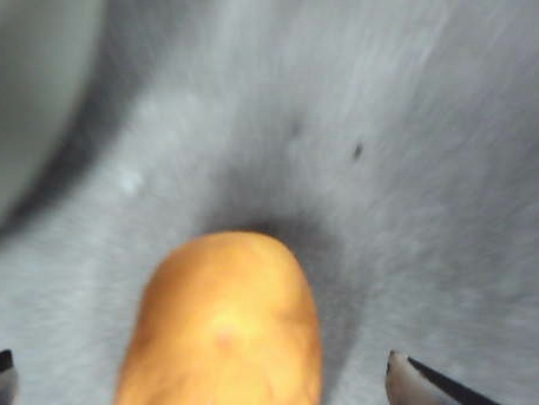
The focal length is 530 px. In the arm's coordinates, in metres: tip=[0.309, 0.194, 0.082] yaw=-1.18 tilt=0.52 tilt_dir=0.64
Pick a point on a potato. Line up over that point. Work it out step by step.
Potato: pixel (221, 371)
Where the gripper would land: (209, 361)
Gap right in the picture ~ 0.003 m
Gap up in the picture ~ -0.002 m
Picture right, in the arm's axes = (cos(yaw), sin(yaw)) = (cos(-1.18), sin(-1.18)) = (0.381, -0.925)
Picture up, in the arm's axes = (-sin(yaw), cos(yaw)) = (0.925, 0.381)
Move = gap right * picture right + gap up * picture up = 0.003 * (0.381, -0.925) + (-0.002) * (0.925, 0.381) = (-0.001, -0.004) m
New position = tip + move = (0.309, 0.194) + (-0.001, -0.004) = (0.308, 0.190) m
Length of the move = sqrt((-0.001)**2 + (-0.004)**2) = 0.004 m
Lined up already (within 0.02 m)? 0.004 < 0.02, so yes
